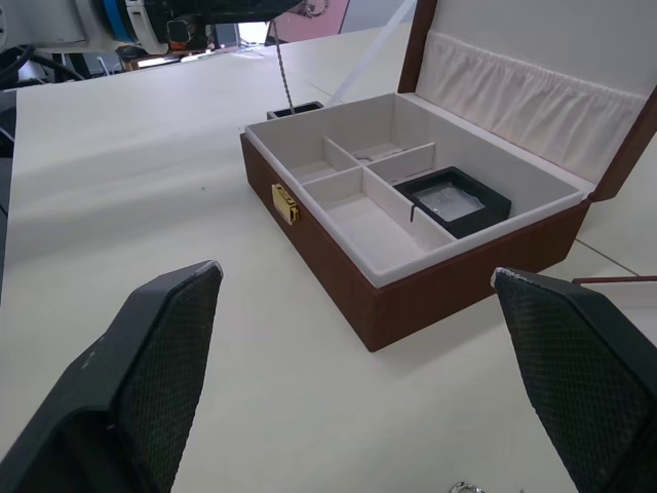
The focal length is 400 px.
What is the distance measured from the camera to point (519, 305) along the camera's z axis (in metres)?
0.089

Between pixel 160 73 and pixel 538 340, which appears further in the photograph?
pixel 160 73

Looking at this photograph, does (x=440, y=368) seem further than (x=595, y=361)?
Yes

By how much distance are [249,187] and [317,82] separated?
29.4 centimetres

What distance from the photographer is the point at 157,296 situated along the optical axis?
0.074 meters

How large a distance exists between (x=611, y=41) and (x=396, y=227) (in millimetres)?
183

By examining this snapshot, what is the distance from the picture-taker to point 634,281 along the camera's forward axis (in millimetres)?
231

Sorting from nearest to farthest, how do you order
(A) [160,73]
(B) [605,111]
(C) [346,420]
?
(C) [346,420] < (B) [605,111] < (A) [160,73]

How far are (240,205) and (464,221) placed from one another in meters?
0.191

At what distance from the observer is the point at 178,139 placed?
470 millimetres

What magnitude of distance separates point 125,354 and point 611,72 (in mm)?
316

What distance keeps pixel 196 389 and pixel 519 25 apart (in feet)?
1.136

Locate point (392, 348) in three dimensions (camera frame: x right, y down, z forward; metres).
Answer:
(0.039, 0.063, 0.238)

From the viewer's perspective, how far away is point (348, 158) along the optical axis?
0.361m

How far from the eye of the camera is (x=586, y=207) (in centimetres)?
25.8

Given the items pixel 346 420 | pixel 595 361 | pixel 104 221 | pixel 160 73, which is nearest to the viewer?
pixel 595 361

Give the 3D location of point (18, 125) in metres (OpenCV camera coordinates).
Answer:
(-0.403, -0.154, 0.518)

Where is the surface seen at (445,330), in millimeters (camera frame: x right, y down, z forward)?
(72, 53, 246)

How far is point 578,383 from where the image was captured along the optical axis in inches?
2.75

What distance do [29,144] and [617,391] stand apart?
59.2 cm

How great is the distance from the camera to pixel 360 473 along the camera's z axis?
0.607 feet

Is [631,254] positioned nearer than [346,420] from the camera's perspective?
No

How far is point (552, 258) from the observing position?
0.277 metres
